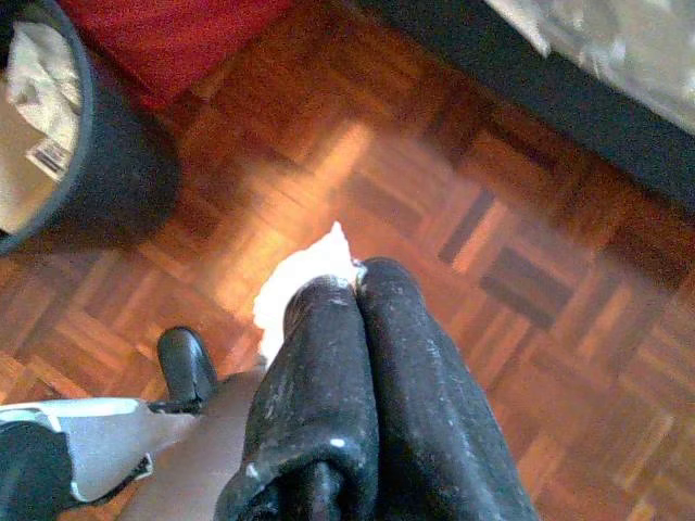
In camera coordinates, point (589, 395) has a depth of 68.1 centimetres.
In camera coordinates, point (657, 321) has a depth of 68.1 centimetres.
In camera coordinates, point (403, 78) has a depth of 67.1 centimetres.
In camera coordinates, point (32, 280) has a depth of 66.9 centimetres.
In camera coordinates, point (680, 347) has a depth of 68.0 centimetres.
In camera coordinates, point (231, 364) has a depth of 67.4 centimetres.
